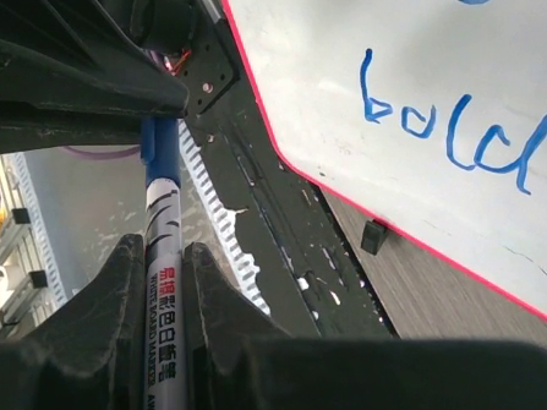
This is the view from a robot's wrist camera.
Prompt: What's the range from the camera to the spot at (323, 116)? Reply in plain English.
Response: The depth of the spot at (323, 116) is 36.5 centimetres.

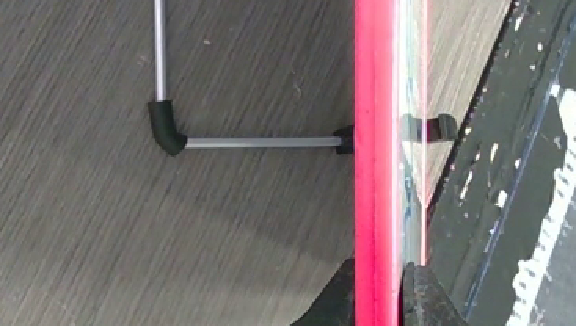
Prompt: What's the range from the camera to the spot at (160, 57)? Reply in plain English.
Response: The depth of the spot at (160, 57) is 32.5 centimetres.

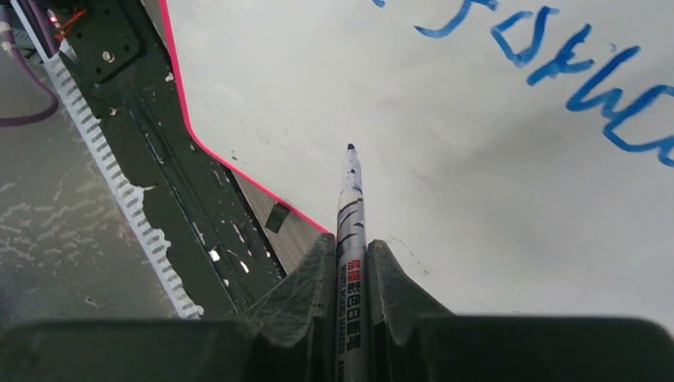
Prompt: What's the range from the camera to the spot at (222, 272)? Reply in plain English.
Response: The depth of the spot at (222, 272) is 42.9 centimetres.

